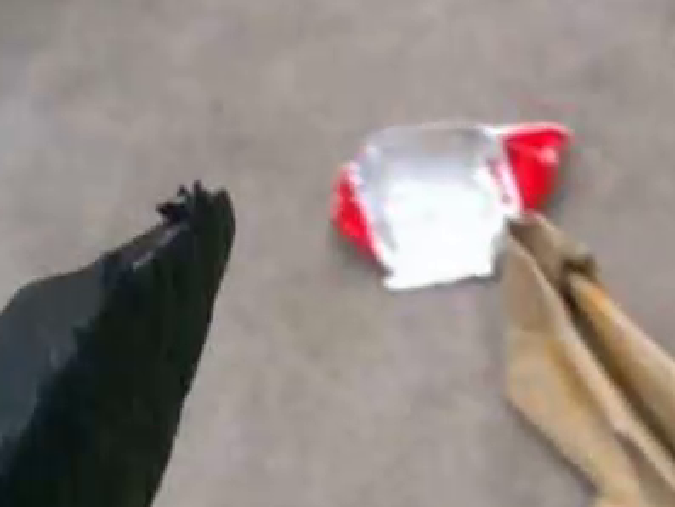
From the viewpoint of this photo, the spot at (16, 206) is 69.9 cm away.
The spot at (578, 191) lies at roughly 53.3 cm from the camera.
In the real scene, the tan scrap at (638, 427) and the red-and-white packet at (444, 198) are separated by 18.8 cm, point to point.
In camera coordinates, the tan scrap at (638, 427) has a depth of 36.7 cm.
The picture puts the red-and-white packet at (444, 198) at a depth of 51.9 cm.
